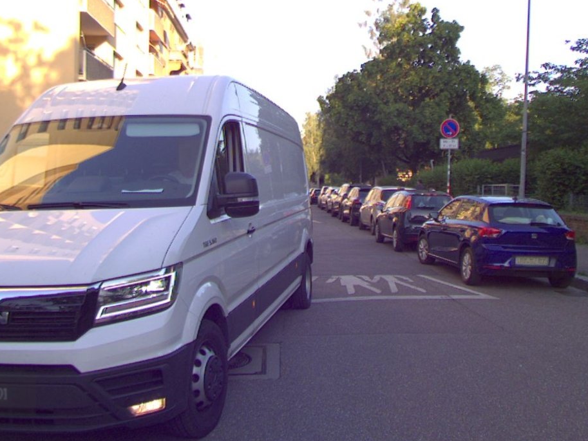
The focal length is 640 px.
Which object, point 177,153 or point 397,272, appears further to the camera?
point 397,272

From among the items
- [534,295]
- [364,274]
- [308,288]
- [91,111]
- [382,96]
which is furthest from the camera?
[382,96]

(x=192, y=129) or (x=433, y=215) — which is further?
(x=433, y=215)

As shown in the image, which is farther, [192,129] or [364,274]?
[364,274]

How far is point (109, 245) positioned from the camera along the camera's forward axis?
139 inches

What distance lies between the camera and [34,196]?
4132 mm

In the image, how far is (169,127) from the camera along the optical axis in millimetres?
4635

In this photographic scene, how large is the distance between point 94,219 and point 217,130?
179 cm

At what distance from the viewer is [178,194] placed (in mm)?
4119

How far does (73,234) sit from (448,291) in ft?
23.0

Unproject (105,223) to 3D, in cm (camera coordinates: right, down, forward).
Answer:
(-110, 2, 371)

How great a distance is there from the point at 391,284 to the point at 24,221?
713 centimetres

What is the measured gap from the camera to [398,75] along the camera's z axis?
4132 centimetres

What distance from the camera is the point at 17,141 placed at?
493 centimetres

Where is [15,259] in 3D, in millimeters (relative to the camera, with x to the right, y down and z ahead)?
(-1531, 202, 3479)

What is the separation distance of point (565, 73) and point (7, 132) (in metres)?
22.6

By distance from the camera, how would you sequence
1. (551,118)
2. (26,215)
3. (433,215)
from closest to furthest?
(26,215), (433,215), (551,118)

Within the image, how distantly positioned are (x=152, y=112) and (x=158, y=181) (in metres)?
0.62

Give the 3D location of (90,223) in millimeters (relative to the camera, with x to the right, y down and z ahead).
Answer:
(-1207, 15, 3744)

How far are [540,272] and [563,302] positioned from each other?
127 centimetres

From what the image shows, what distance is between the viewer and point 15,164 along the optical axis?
16.5ft

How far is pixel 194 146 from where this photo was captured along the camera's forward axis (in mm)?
4485

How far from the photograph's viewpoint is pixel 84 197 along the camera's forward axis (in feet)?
13.0
